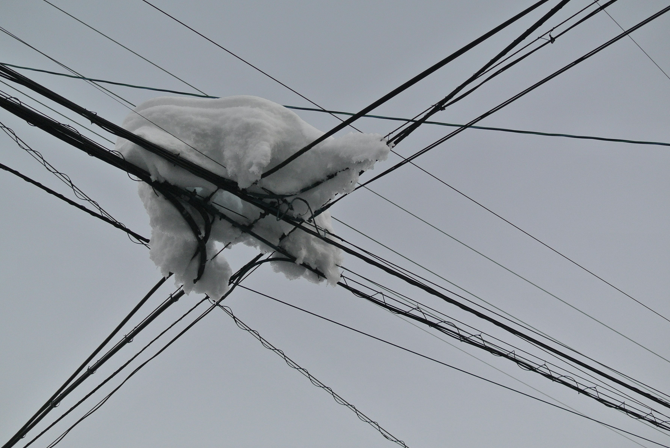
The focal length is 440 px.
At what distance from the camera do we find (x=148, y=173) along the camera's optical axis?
149 inches

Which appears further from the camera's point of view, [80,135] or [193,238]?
[193,238]

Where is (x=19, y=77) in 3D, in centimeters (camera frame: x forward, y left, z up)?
(292, 212, 99)

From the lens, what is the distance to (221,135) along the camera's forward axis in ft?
13.1

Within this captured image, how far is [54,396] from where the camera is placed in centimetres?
418

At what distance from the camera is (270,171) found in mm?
3883

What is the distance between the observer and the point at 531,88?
2990mm

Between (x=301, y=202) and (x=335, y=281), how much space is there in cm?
101

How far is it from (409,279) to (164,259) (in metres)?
2.35

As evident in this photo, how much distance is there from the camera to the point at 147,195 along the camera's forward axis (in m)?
4.15

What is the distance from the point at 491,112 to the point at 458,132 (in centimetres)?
32

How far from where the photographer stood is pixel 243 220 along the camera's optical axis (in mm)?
4337

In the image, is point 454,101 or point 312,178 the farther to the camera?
point 312,178

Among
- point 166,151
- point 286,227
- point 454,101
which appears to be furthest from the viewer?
point 286,227

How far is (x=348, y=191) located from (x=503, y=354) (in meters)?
2.27

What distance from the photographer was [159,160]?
377 cm

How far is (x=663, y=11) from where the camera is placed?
8.12 feet

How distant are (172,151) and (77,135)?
754 mm

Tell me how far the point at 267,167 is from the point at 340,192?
70 cm

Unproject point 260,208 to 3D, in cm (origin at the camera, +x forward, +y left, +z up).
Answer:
(394, 67, 14)

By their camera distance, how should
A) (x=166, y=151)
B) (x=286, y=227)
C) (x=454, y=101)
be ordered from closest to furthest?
(x=454, y=101), (x=166, y=151), (x=286, y=227)

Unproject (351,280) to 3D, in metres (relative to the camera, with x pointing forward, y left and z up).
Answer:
(4.61, -0.17, -0.59)

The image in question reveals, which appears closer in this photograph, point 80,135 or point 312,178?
point 80,135
